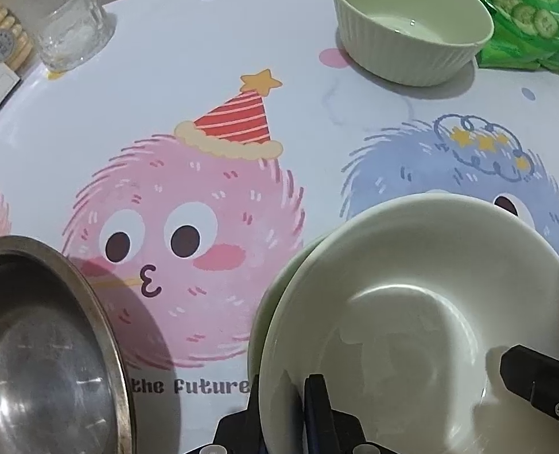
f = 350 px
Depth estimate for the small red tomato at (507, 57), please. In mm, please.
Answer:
can't see any small red tomato
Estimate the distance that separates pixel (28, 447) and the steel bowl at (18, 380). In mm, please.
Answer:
47
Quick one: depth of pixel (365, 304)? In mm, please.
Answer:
135
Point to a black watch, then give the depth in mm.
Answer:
no black watch in view
